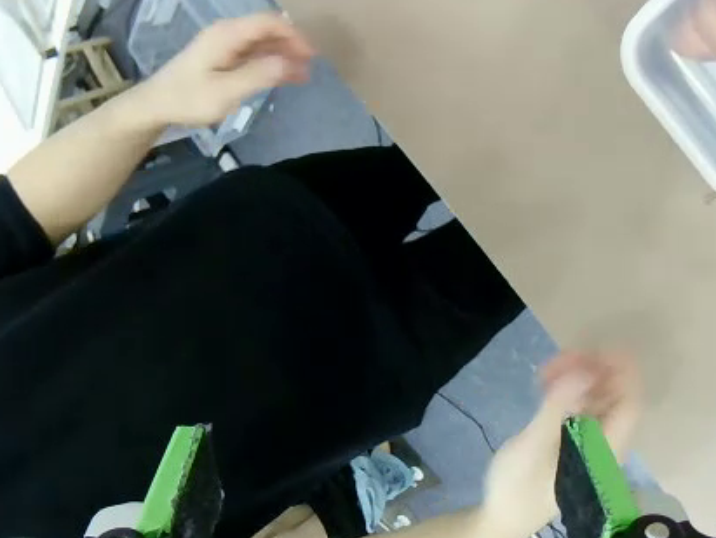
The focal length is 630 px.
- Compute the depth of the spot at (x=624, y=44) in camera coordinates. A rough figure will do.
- It's roughly 13 in from the lens.
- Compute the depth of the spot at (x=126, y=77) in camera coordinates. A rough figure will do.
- It's roughly 84 in from the lens.
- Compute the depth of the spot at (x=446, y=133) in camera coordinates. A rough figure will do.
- It's roughly 20 in from the lens.
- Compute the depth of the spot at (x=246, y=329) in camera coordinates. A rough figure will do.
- It's roughly 21 in from the lens.
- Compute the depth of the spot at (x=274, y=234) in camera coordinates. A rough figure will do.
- It's roughly 23 in from the lens.
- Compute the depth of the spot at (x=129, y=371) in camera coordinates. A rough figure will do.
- It's roughly 18 in from the lens.
